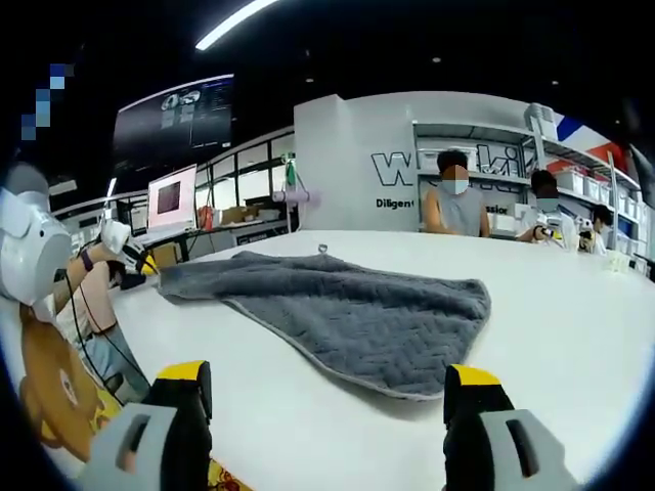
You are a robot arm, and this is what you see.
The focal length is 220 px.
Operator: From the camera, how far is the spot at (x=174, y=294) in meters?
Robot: 0.39 metres.
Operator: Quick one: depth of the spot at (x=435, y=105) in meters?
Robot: 2.00 metres.
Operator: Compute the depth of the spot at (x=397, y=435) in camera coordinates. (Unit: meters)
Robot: 0.12 metres.
